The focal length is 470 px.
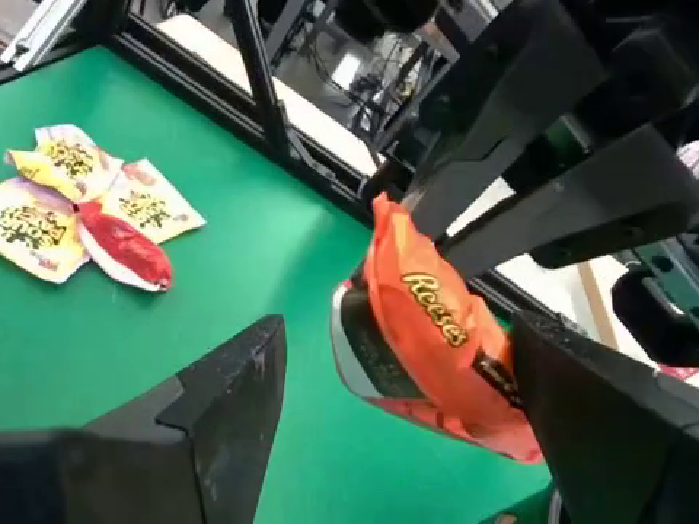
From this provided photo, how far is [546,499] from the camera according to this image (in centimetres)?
26.5

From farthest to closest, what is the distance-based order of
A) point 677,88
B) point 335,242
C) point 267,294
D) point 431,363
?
point 335,242
point 267,294
point 677,88
point 431,363

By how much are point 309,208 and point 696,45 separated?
434mm

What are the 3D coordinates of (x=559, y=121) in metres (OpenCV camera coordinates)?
(0.057, -0.038, 0.128)

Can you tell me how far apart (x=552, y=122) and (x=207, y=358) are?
0.324 ft

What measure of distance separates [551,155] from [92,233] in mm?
318

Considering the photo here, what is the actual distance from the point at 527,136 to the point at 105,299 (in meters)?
0.306

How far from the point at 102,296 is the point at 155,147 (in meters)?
0.178

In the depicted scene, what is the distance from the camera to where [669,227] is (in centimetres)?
12.2

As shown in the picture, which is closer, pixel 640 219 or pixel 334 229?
pixel 640 219

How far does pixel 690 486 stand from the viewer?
57 millimetres

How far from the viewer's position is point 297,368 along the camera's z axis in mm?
389

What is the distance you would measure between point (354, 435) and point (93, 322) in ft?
0.696

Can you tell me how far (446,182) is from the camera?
11.9 cm

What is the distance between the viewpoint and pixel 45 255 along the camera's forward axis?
315mm

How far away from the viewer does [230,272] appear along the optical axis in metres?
0.409

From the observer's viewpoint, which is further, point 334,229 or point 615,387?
point 334,229

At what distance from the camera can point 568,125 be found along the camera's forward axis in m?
0.127

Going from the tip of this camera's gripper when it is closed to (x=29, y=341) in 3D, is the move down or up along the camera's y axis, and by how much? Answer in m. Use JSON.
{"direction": "down", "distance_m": 0.030}

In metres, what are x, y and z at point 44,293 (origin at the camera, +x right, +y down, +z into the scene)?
(-0.200, 0.020, 0.307)

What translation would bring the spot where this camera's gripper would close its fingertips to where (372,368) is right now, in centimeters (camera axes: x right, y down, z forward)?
(-0.5, 0.5, -0.6)

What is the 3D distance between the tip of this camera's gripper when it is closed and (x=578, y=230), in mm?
58

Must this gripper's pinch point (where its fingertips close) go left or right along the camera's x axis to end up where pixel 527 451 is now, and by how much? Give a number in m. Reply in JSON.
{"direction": "right", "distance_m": 0.028}

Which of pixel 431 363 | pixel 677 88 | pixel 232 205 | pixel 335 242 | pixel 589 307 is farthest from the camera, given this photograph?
pixel 589 307

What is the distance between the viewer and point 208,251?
16.14 inches

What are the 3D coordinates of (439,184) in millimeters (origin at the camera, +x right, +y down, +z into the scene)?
(22, -20, 119)

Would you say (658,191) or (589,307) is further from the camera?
(589,307)
